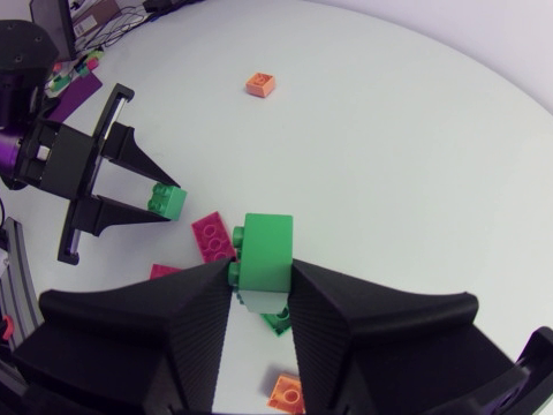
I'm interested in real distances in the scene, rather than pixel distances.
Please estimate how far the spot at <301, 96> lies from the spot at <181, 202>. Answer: 228mm
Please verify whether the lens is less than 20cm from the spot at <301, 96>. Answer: no
